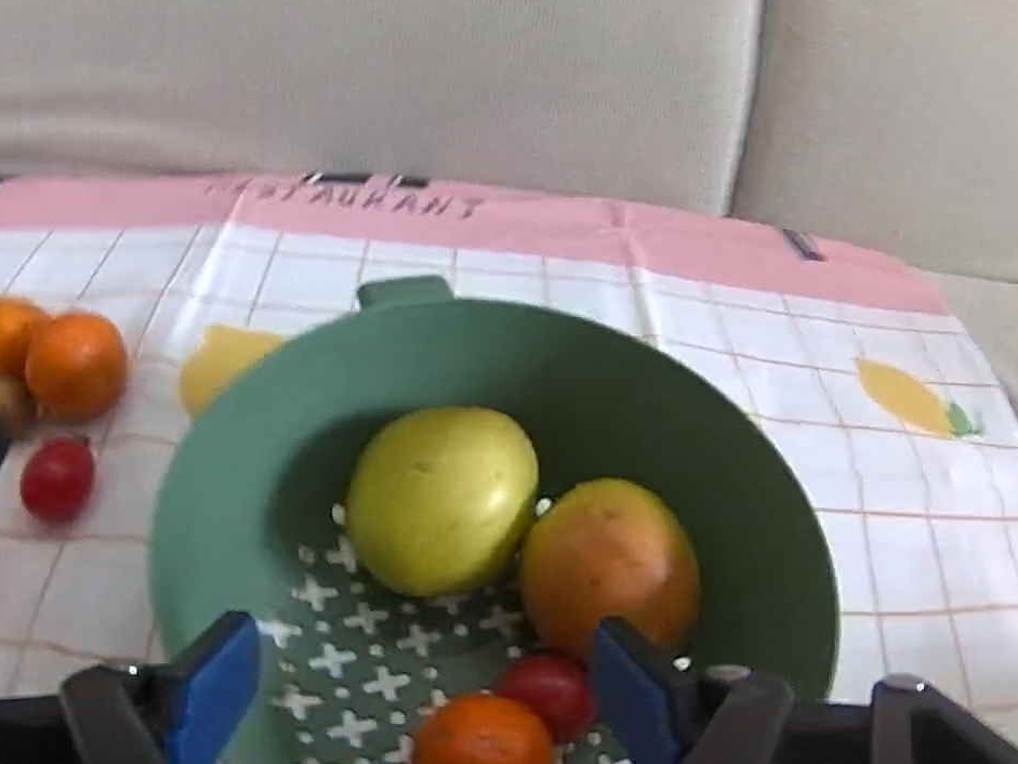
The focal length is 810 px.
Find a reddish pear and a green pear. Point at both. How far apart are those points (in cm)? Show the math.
Reddish pear: at (611, 564), depth ≈ 24.9 cm
Green pear: at (444, 499), depth ≈ 26.0 cm
Offset in the image plane ≈ 5.6 cm
Depth offset = 26.0 − 24.9 = 1.1 cm
Total distance = √(offset in the image plane² + depth offset²) = √(5.6² + 1.1²) = 5.7 cm
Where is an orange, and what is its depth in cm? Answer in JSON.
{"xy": [484, 753], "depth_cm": 22.4}
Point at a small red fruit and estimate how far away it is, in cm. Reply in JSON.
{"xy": [549, 692], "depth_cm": 25.4}
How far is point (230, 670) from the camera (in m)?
0.12
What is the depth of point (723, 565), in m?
0.27
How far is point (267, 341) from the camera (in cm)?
38.5
